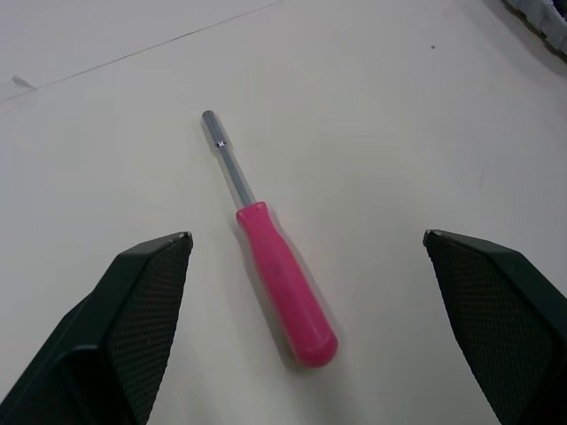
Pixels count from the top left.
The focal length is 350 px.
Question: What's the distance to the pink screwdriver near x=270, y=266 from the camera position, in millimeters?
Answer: Roughly 168mm.

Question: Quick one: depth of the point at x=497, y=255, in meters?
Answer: 0.072m, roughly.

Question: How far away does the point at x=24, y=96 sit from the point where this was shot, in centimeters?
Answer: That's 29.6cm.

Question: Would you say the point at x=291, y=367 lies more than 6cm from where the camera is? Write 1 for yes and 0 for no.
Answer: 1

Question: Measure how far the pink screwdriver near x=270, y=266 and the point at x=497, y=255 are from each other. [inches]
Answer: The distance is about 4.3in.

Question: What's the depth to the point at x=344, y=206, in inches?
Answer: That's 7.9in.

